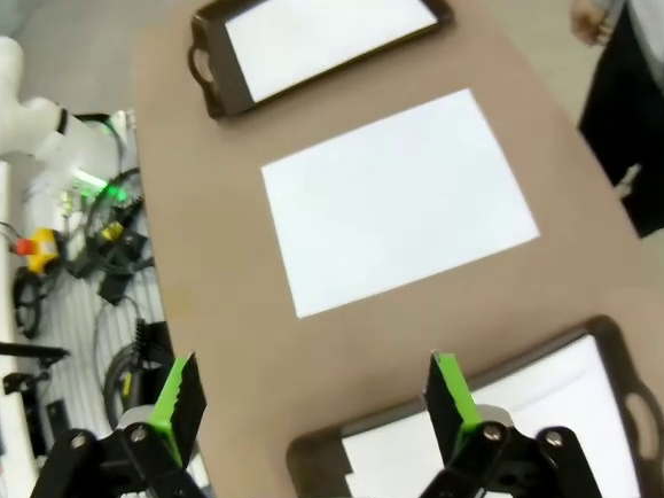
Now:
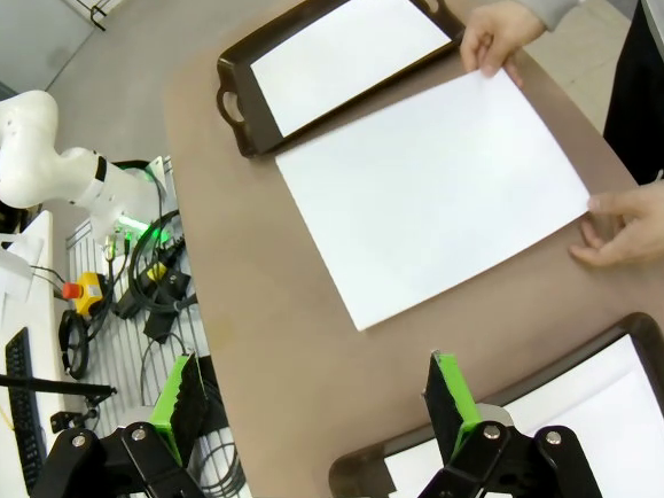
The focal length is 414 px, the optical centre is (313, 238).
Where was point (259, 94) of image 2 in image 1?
[232, 55]
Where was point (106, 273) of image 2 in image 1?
[61, 230]
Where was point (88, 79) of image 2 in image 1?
[56, 27]
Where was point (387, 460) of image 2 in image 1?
[344, 442]
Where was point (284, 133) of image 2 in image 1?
[256, 98]
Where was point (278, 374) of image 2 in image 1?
[235, 347]
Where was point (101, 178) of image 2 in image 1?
[62, 131]
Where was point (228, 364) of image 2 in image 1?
[185, 334]
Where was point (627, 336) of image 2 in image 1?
[590, 337]
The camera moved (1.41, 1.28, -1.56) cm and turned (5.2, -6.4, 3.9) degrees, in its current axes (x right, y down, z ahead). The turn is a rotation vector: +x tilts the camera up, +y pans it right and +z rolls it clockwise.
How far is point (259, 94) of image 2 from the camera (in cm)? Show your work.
Match in image 1: (232, 55)
Lens distortion: too large to triangulate
Estimated depth ≈ 67.4 cm
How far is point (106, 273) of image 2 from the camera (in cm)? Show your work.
Match in image 1: (61, 230)
Lens distortion: too large to triangulate
Estimated depth ≈ 90.3 cm
